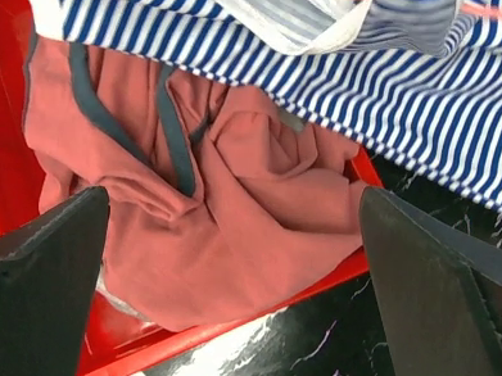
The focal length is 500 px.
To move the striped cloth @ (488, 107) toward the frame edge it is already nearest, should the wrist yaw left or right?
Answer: Left.
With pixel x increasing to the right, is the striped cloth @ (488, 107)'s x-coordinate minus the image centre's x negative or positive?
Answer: Positive.
